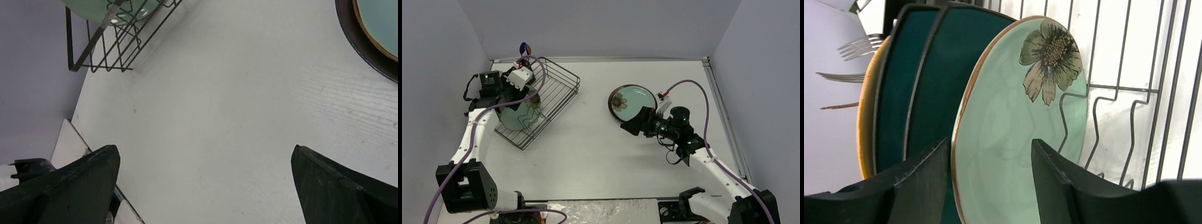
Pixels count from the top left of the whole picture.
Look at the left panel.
Prompt: Euclidean distance, fingertips → the dark-rimmed plate at [353, 30] in inches? No need to be exact. Answer in JSON.
Response: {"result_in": 7}

